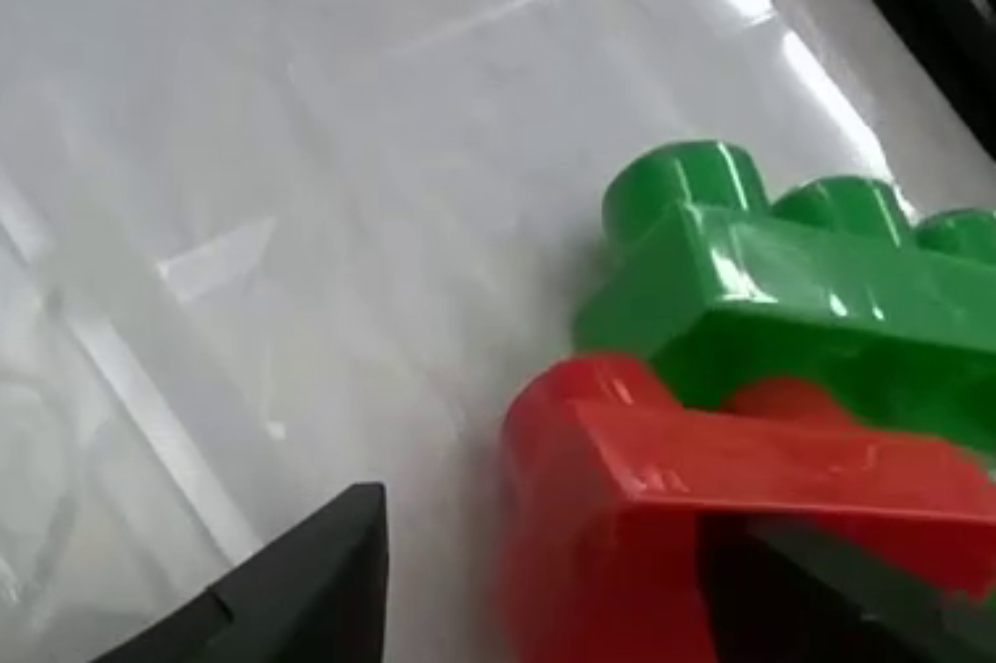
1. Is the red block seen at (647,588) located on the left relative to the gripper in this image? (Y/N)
N
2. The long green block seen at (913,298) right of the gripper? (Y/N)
Y
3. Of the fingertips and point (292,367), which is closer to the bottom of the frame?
The fingertips are closer to the bottom edge than point (292,367).
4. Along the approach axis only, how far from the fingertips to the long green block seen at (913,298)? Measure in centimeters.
Roughly 3.6 cm ahead of the tips.
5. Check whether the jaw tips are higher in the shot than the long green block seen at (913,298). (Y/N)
N.
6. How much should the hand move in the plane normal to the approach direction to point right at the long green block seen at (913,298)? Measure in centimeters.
You'd move 6.1 cm right and 2.2 cm up.
